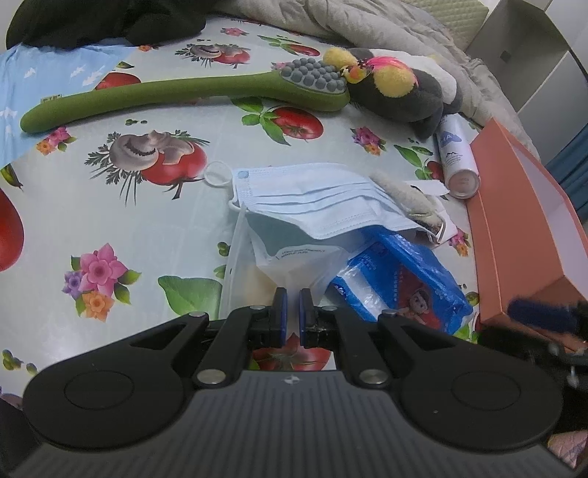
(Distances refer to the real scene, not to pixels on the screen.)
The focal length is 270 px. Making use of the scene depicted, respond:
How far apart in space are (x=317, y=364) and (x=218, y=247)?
11.6cm

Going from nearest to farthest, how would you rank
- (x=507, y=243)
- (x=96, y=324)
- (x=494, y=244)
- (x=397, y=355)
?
(x=397, y=355) → (x=96, y=324) → (x=507, y=243) → (x=494, y=244)

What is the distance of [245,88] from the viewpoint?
0.309m

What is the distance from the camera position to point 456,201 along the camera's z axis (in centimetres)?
37.2

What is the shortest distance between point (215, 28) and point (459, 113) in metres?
0.671

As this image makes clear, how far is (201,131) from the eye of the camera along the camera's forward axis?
27.0 centimetres

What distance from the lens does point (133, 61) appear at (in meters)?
0.303

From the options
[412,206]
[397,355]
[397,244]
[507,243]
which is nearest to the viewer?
[397,355]

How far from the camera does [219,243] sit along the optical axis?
0.210 m

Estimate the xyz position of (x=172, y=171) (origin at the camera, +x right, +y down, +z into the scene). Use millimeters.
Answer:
(-111, -55, 232)

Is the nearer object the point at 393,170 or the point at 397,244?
the point at 397,244

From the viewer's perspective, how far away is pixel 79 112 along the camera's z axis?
8.38 inches

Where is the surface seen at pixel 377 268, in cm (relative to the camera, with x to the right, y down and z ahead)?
(6.6, 2.9, 20.6)

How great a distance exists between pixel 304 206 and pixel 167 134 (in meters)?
0.171

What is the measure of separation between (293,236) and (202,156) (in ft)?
0.466

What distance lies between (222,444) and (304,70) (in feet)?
1.255

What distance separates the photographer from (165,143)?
9.68 inches

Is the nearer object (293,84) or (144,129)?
(144,129)

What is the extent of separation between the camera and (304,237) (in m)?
0.174

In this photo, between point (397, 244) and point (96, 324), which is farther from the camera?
point (397, 244)

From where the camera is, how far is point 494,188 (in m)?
0.318

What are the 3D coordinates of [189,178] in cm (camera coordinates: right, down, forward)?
(-9.4, -4.8, 23.4)

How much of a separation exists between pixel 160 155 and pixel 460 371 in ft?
0.893
